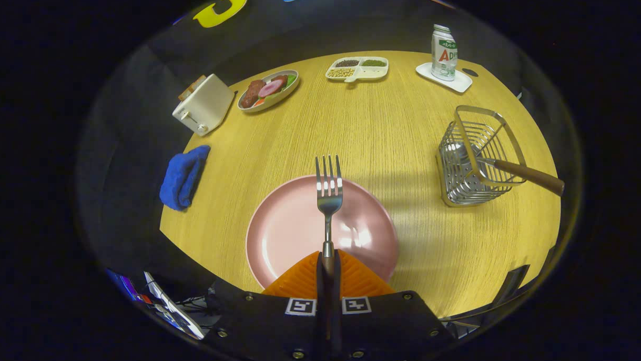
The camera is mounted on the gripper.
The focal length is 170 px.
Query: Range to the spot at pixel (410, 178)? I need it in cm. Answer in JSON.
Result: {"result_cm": 20.3}
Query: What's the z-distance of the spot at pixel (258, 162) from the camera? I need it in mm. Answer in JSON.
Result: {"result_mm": 297}
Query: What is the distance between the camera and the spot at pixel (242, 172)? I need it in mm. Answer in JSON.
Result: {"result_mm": 300}
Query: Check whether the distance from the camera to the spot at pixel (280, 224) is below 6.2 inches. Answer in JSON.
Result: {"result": false}
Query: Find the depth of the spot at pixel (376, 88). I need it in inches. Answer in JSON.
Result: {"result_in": 12.1}
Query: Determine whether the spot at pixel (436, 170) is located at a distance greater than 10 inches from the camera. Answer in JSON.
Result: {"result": false}
